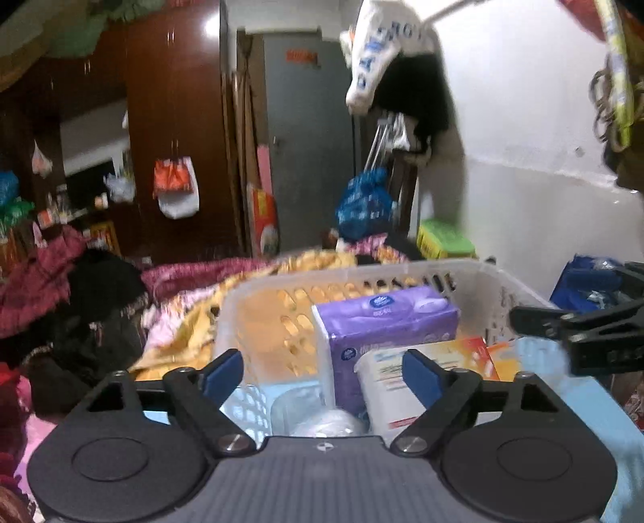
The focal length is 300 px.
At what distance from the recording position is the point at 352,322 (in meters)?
0.24

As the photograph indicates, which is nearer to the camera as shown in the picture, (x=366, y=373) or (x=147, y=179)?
(x=366, y=373)

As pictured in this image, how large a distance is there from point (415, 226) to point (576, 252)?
104.0 centimetres

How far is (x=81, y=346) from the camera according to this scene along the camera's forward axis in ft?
2.20

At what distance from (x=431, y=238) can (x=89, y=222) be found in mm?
2597

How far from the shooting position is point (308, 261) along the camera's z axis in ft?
3.94

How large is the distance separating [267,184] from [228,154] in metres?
0.49

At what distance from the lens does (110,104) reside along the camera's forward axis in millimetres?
1904

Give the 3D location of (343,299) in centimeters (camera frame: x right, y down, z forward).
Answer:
(2.0, 1.3, 27.2)

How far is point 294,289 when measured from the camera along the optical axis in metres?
0.28

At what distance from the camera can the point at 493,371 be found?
217mm

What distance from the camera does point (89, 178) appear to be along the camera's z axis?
1.98 m

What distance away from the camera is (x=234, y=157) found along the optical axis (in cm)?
217.8

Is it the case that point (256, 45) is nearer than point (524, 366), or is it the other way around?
point (524, 366)

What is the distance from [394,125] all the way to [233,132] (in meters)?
1.39

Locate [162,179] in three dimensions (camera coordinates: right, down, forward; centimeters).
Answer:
(-118.1, -78.5, 190.8)

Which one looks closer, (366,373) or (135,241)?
(366,373)

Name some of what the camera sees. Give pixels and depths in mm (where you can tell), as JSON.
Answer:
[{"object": "purple tissue pack", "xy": [382, 317], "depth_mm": 243}, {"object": "wrapped white bottle", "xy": [328, 422]}, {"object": "clear basket", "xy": [499, 281]}]
